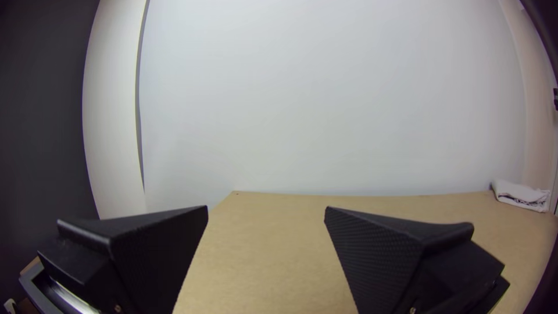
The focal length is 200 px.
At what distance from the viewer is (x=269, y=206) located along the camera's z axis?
501 mm

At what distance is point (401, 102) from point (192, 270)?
2.120ft

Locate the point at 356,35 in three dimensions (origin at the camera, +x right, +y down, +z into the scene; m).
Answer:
(0.265, -0.364, 0.464)

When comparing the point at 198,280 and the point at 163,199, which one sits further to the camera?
the point at 163,199

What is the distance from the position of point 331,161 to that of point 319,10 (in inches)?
18.30

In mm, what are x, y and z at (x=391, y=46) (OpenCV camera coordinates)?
(377, -339, 448)

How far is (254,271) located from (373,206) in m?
0.357

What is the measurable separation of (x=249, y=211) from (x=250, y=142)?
0.676 feet

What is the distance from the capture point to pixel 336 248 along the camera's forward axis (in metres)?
0.094

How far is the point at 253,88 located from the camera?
1.801ft

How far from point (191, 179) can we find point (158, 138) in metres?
0.196

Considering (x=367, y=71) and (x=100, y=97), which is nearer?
(x=367, y=71)

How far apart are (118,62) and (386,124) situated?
3.583 feet

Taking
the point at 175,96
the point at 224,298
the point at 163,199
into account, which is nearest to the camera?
the point at 224,298

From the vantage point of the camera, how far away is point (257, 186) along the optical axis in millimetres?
598

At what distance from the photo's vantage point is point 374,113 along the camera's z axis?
498mm

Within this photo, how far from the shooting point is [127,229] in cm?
4.7

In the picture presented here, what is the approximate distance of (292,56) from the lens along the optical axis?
1.681 feet

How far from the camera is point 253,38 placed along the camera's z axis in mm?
522

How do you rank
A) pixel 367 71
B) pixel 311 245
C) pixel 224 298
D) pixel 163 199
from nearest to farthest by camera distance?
pixel 224 298, pixel 311 245, pixel 367 71, pixel 163 199

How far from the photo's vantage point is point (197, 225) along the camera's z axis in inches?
3.67

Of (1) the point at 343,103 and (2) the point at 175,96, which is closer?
(1) the point at 343,103

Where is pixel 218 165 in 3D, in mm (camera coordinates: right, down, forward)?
(-146, 20, 610)
